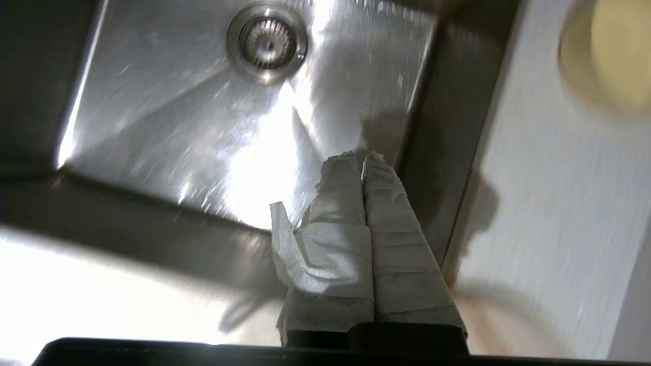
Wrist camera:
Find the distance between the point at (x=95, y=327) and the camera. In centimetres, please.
25.1 centimetres
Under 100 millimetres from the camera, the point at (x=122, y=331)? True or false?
false
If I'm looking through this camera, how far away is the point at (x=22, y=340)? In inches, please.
10.0 inches
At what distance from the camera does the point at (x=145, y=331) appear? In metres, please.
0.256 metres
